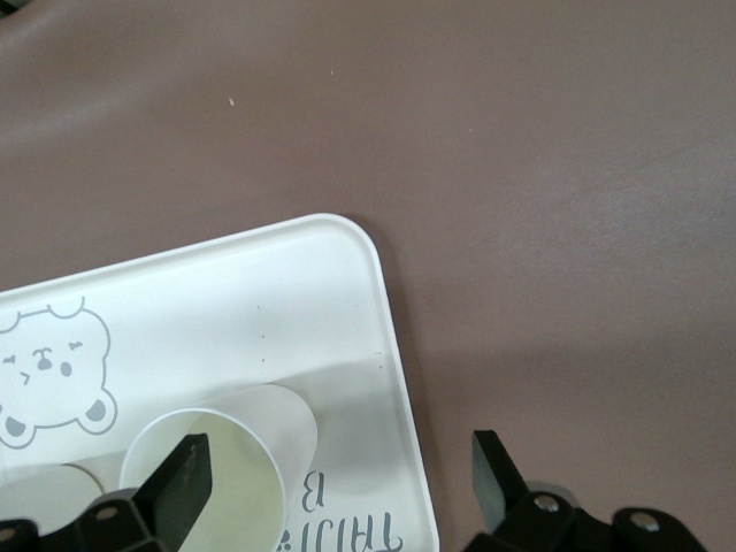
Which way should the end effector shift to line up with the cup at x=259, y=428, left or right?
Left, that's it.
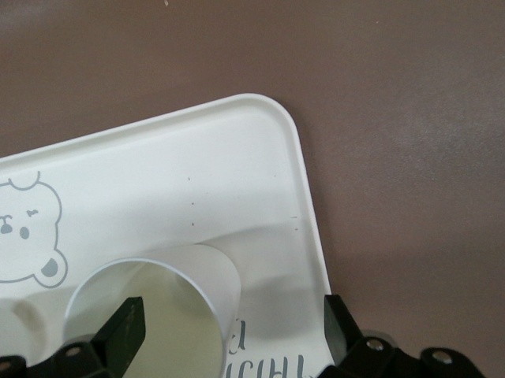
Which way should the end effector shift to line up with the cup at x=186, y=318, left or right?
Left, that's it.
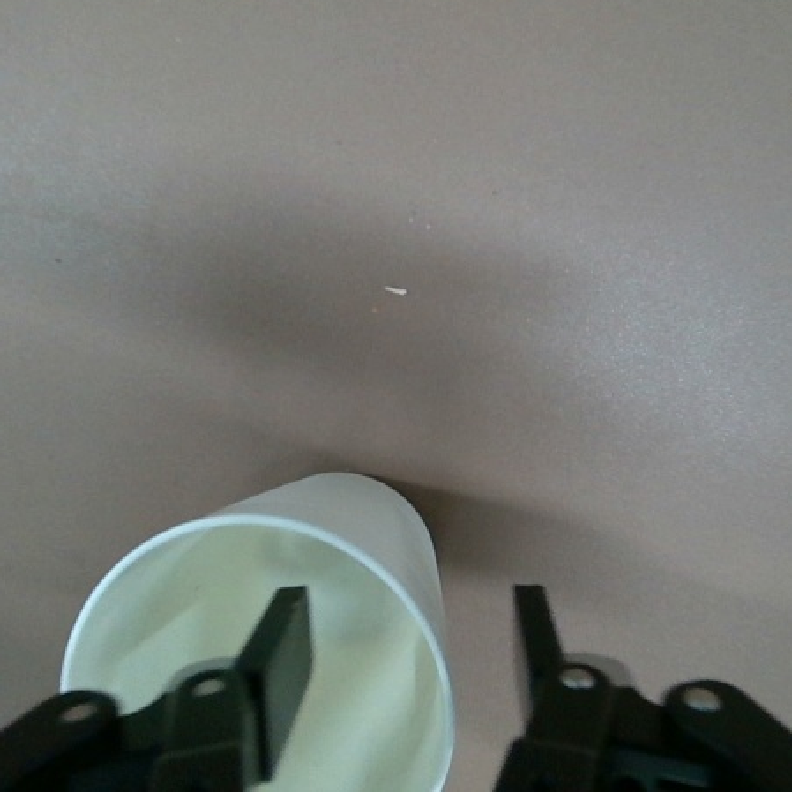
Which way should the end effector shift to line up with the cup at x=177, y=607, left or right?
Left, that's it.
